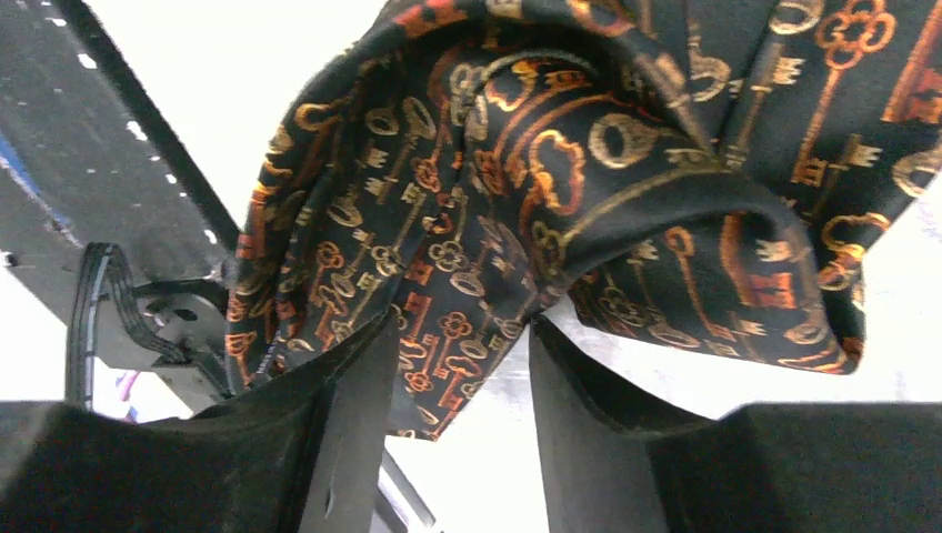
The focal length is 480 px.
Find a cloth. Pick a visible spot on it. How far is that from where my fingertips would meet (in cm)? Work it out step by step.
Where the fingertips would meet: at (461, 325), depth ≈ 14.9 cm
Cloth: at (659, 158), depth ≈ 7.4 cm
Forward = object depth - fingertip depth = 7.4 - 14.9 = -7.5 cm
Right of the fingertips ≈ 3.3 cm
Down from the fingertips ≈ -3.5 cm
Distance = √(forward² + right² + down²) = √((-7.5)² + 3.3² + (-3.5)²) = 8.9 cm
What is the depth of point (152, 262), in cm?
18.0
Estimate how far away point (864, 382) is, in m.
0.133
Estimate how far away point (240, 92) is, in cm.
12.6
